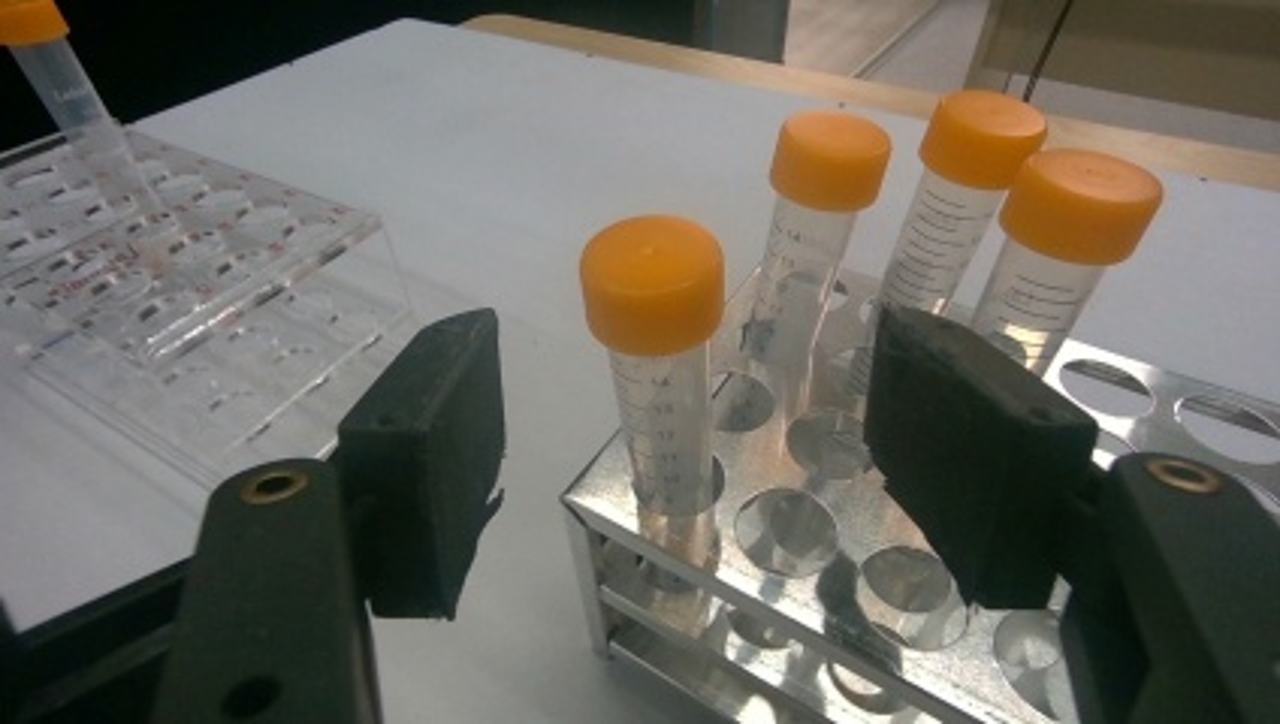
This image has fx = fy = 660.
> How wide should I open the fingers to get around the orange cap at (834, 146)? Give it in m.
0.020 meters
